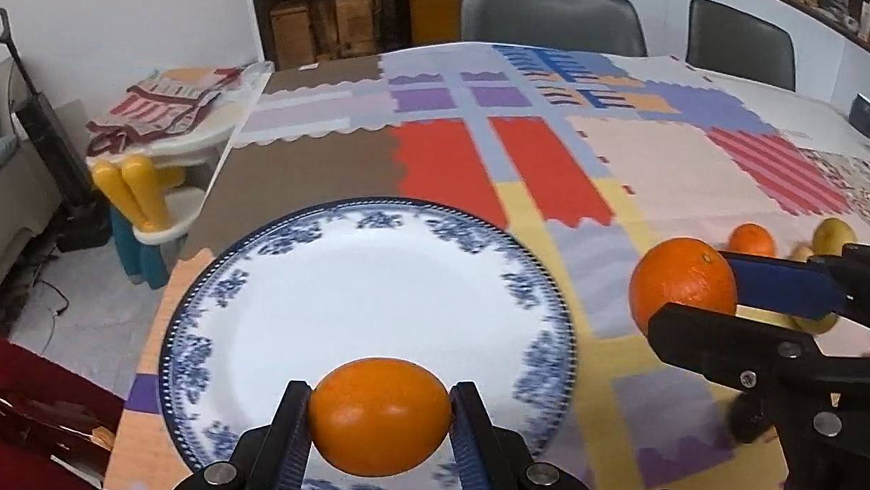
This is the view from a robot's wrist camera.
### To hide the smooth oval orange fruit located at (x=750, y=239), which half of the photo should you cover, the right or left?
Right.

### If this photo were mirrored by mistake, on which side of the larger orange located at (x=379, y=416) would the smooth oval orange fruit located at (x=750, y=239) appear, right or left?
Left.

